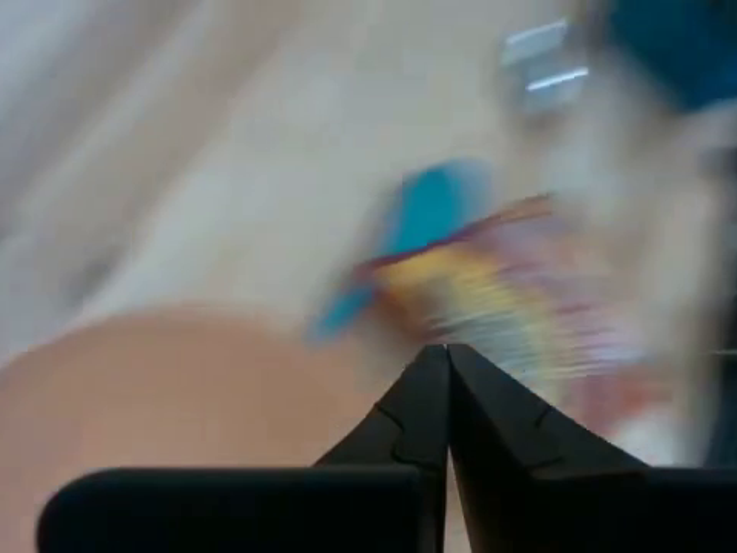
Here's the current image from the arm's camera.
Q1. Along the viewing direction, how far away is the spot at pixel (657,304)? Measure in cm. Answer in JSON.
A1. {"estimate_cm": 30.3}

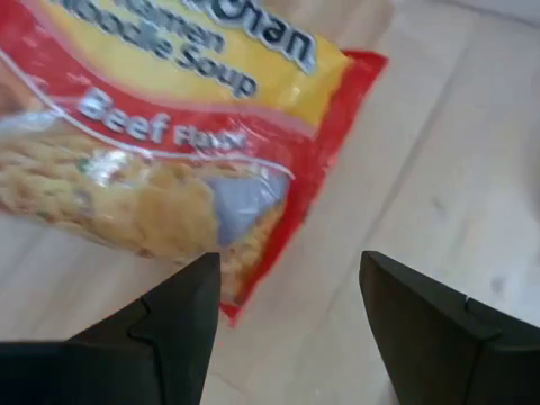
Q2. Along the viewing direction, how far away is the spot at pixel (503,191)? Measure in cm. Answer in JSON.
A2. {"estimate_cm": 19.8}

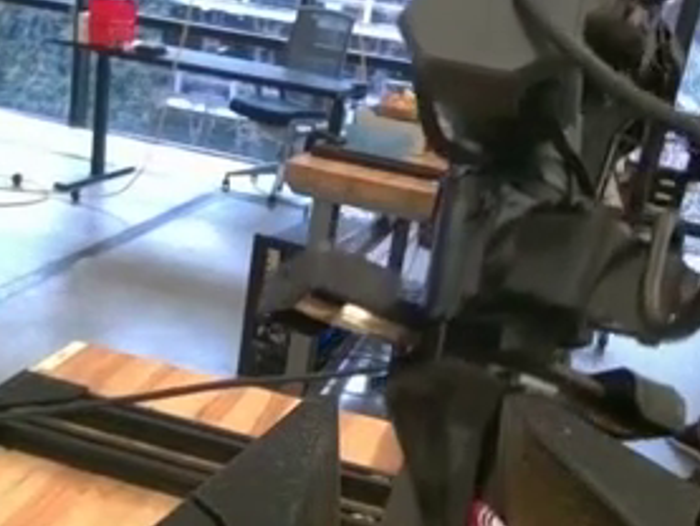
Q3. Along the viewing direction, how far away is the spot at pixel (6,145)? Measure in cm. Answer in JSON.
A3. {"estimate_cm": 495.2}

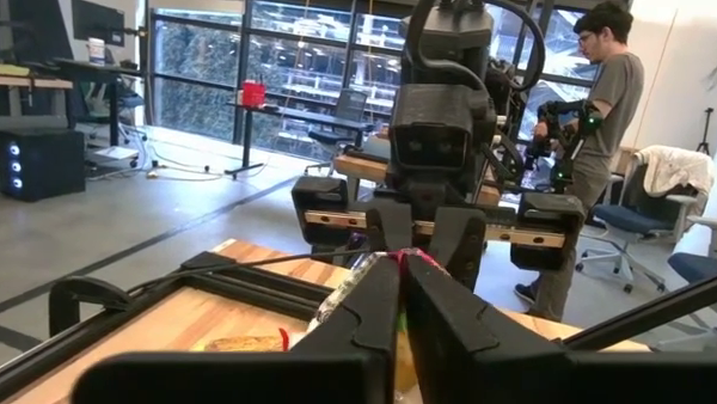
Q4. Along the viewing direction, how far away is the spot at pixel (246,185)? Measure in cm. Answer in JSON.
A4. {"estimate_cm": 412.5}

